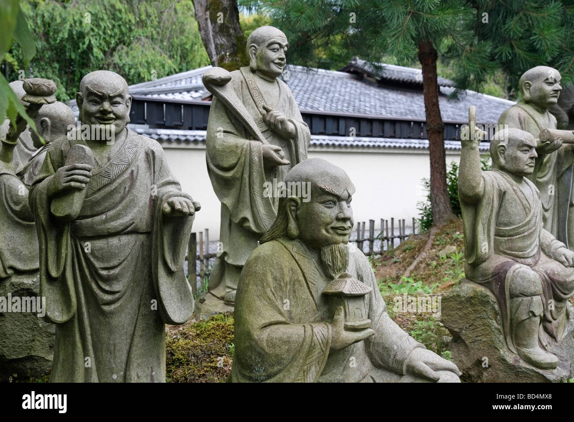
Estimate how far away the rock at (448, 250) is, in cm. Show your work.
Endpoints: (438, 255), (456, 246)
True size ≈ 30.0 cm
Size in pixels = √((456 - 438)² + (255 - 246)²) = 20 px
Focal length ≈ 660 px
Distance = focal length · true size / size in pixels = 660 · 30.0 / 20 = 990.0 cm
